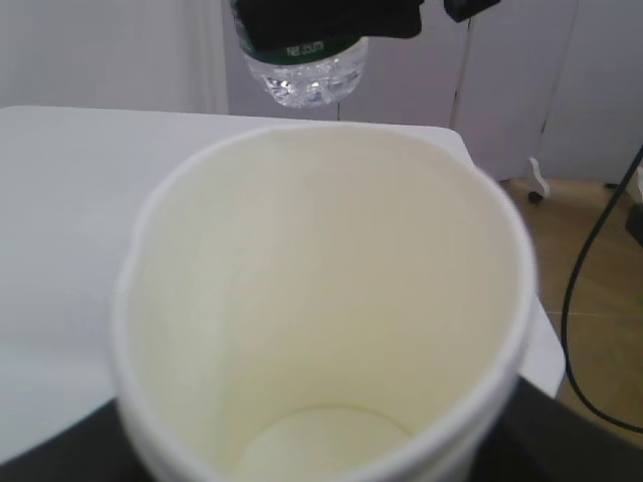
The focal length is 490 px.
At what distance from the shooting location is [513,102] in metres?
1.874

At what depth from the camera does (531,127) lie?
6.386ft

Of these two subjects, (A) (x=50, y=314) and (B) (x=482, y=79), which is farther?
(B) (x=482, y=79)

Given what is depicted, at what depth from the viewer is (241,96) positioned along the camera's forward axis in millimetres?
1648

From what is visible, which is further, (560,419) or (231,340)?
(231,340)

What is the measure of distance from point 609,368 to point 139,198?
50.87 inches

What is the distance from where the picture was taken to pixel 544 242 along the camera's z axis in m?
1.786

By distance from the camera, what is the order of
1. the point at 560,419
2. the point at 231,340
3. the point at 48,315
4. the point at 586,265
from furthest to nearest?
the point at 586,265 → the point at 48,315 → the point at 231,340 → the point at 560,419

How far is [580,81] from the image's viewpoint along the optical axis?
6.108 feet

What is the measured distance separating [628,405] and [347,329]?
134.6 centimetres

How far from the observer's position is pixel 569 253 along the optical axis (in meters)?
1.730

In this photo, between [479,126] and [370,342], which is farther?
[479,126]

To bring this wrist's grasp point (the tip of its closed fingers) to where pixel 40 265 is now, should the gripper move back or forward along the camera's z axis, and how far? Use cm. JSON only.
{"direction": "forward", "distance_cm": 24.0}

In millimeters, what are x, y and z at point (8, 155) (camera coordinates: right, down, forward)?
(-322, -72, 514)

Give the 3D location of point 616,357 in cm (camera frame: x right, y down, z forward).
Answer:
(77.6, 35.2, 131.4)

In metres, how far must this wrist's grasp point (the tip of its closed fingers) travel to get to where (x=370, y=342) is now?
0.014

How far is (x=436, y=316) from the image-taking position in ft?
0.358

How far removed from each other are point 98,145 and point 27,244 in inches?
7.61

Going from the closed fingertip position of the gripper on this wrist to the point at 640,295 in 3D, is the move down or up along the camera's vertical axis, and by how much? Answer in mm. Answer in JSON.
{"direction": "down", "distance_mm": 187}

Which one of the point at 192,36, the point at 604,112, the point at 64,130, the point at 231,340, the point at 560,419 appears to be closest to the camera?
the point at 560,419

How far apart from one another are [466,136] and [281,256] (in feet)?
6.342

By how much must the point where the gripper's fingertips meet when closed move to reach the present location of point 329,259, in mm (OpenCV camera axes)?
(0, -23, 0)

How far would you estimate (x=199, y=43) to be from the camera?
1309 mm

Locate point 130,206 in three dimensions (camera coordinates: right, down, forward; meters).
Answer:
(-0.168, -0.016, 0.436)

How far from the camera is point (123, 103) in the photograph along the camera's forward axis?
0.964m

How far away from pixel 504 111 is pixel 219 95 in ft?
3.521

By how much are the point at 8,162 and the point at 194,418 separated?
51.5cm
